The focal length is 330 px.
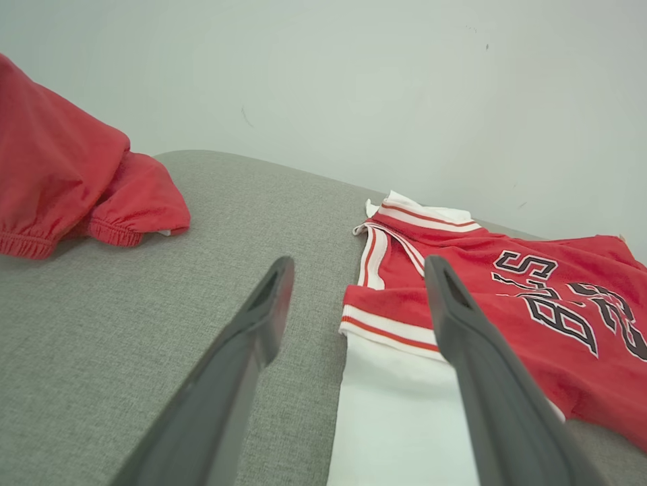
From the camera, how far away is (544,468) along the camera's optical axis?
0.160ft

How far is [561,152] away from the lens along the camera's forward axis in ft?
1.74

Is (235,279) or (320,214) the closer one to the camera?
(235,279)

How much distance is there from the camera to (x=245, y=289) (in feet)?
0.81

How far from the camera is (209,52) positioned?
573mm

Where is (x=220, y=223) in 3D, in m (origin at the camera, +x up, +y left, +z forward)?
(0.019, 0.095, 0.312)

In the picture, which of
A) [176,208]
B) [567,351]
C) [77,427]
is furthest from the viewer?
[176,208]

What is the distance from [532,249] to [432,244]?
0.11m

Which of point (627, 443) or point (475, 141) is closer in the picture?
point (627, 443)

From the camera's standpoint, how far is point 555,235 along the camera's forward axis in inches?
23.49

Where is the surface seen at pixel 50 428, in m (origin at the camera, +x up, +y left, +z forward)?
(-0.089, 0.132, 0.165)

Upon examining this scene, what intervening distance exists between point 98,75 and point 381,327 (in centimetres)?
73.0

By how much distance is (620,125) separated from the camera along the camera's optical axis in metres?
0.49

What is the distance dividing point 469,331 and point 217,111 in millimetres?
648

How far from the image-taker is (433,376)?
18.8cm

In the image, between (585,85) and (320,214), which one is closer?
(320,214)

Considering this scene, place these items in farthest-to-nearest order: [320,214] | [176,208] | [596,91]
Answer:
[596,91]
[320,214]
[176,208]

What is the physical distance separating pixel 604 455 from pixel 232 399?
250 millimetres

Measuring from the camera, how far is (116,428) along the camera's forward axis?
0.554 ft

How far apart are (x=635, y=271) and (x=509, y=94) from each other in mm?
338

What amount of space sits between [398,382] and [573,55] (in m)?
0.58

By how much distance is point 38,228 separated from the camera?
0.23 m

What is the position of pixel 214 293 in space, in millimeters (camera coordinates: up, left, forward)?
(-36, 77, 241)
